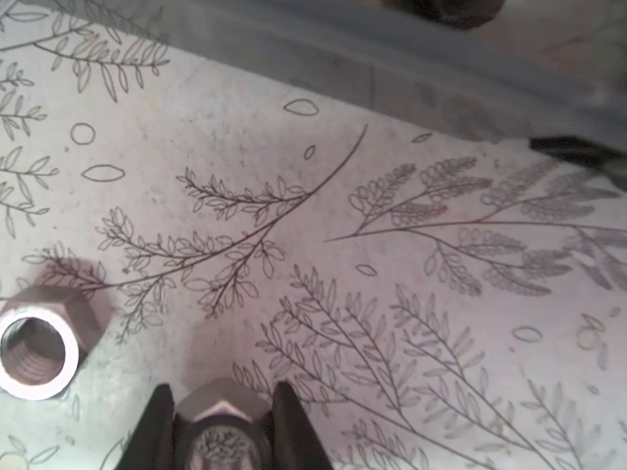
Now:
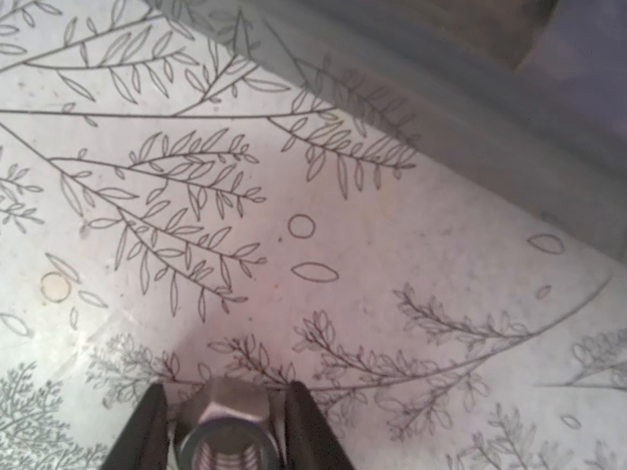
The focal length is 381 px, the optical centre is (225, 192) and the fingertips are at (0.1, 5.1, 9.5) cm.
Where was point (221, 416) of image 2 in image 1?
[26, 319]
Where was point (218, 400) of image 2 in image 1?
[27, 305]
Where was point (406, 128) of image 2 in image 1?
[153, 29]
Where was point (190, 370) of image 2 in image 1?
[10, 286]
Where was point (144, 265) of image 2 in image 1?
out of view
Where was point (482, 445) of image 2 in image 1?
[291, 309]
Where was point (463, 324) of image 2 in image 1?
[245, 196]
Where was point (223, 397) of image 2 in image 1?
[33, 302]
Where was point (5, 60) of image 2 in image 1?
out of view
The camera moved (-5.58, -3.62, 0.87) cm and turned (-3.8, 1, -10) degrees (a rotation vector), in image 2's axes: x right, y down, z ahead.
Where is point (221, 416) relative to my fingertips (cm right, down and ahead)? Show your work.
Match in image 1: (26, 319)
Lens distortion: small
Corrected for the turn = (26, 319) rotated by (3.8, -1, 10) degrees = (4, 256)
Parallax in x = 4 - 221 = -217 px
Pixels from centre = 4 - 225 = -221 px
Depth = (focal length * move right - pixels from centre * move ahead) / parallax = (381 * (-5.58) - (-221) * 0.87) / (-217) = (-2125.98 - (-192.27)) / (-217) = -1933.71 / (-217) = 8.9 cm
Right of the camera ≈ -0.1 cm
Down from the camera ≈ 4.9 cm
Offset = (right, down, depth) - fingertips = (-0.1, 4.9, 8.9) - (0.1, 5.1, 9.5) = (-0.2, -0.2, -0.6) cm
Would the fingertips close on that exact spot? yes
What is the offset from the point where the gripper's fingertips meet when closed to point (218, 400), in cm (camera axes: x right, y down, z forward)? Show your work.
Match in image 1: (27, 305)
Lens distortion: small
Corrected for the turn = (27, 305) rotated by (3.8, -1, 10) degrees = (7, 243)
Parallax in x = 7 - 218 = -211 px
Pixels from centre = 7 - 225 = -218 px
Depth = (focal length * move right - pixels from centre * move ahead) / parallax = (381 * (-5.58) - (-218) * 0.87) / (-211) = (-2125.98 - (-189.66)) / (-211) = -1936.32 / (-211) = 9.2 cm
Right of the camera ≈ -0.2 cm
Down from the camera ≈ 4.7 cm
Offset = (right, down, depth) - fingertips = (-0.2, 4.7, 9.2) - (0.1, 5.1, 9.5) = (-0.3, -0.4, -0.3) cm
Would the fingertips close on that exact spot? yes
